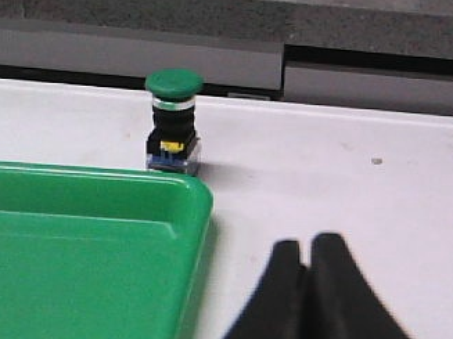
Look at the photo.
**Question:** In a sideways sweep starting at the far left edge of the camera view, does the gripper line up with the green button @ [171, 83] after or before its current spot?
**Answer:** Before.

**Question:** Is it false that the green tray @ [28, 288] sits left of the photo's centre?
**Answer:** No.

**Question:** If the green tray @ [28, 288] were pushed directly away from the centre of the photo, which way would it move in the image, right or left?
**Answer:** Left.

